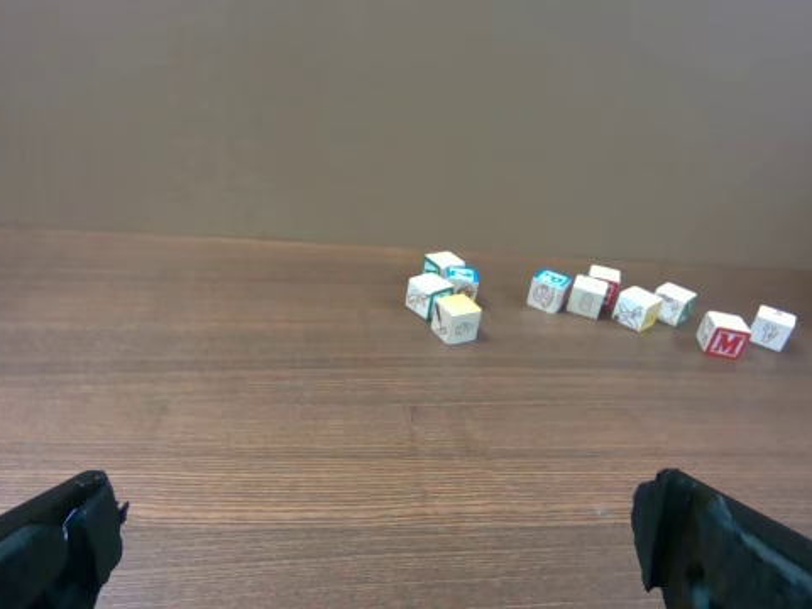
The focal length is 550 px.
how far till the fingertips are even with the cream cube at (457, 313)
Report lengths in millimeters. Tell me briefly.
340 mm more.
How far does the cream cube at (457, 313) sit to either side of the jaws? Report lengths in millimeters. Tell me briefly.
My estimate is 60 mm to the right.
